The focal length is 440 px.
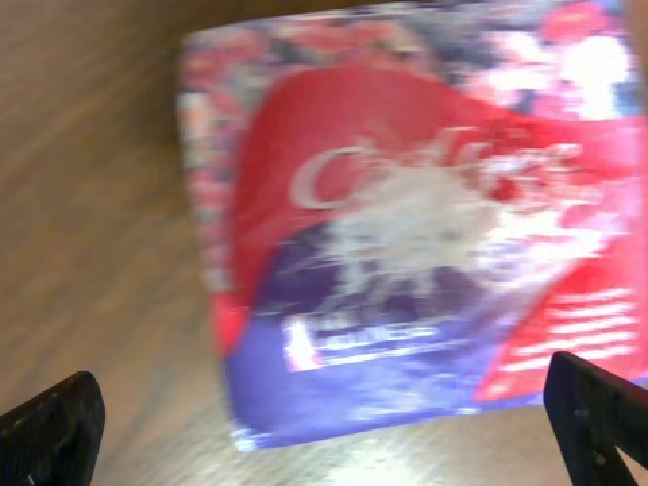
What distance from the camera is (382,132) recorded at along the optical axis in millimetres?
107

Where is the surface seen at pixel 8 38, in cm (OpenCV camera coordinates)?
(-11.8, -7.7, 15.9)

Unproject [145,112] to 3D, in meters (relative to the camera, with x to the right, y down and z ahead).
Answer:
(-0.069, -0.050, 0.166)

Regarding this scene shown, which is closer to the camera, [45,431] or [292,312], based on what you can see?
[45,431]

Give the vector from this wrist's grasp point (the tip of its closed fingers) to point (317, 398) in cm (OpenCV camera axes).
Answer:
(0.1, 0.4, 1.5)

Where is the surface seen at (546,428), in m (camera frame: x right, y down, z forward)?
(0.094, 0.079, 0.187)

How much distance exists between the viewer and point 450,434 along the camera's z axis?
0.184m

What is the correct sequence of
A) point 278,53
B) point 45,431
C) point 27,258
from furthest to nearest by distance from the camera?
1. point 27,258
2. point 278,53
3. point 45,431

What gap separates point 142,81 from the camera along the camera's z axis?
16.5cm

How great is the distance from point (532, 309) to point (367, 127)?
0.062m

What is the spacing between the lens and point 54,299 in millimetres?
167

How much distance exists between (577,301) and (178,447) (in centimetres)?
15.4

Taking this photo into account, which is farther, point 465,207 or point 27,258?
point 27,258

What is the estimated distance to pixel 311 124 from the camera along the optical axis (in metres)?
0.106

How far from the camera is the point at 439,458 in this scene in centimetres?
18.4

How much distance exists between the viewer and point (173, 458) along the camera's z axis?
17.6 centimetres

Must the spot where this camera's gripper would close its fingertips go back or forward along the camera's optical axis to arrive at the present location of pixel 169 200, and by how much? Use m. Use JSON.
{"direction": "forward", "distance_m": 0.074}

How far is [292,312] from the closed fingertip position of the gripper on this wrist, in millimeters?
22

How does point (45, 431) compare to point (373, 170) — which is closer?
point (45, 431)

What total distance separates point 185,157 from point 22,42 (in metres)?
0.074

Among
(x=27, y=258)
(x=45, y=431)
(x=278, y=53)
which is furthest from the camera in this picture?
(x=27, y=258)

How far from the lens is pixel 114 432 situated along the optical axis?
0.173m

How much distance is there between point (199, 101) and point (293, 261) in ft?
0.150

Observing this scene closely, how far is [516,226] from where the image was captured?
0.110 meters

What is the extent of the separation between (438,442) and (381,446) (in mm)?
24

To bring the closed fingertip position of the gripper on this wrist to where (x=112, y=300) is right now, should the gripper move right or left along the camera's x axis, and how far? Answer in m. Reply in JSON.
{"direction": "left", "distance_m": 0.080}
